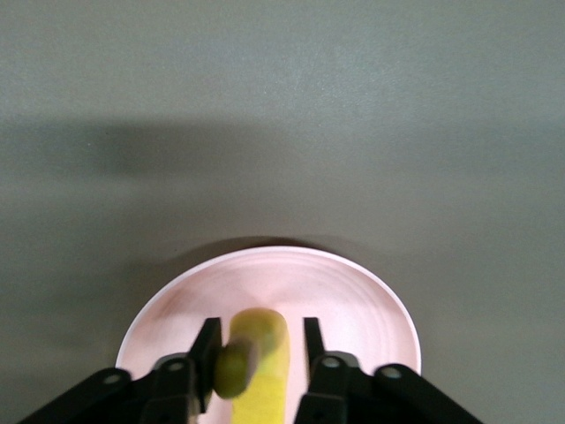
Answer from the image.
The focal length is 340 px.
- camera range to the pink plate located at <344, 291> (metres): 0.220
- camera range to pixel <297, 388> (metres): 0.243
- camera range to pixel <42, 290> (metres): 0.209
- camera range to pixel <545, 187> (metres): 0.228
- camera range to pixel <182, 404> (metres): 0.091
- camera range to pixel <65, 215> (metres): 0.199
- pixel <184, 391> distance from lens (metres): 0.102
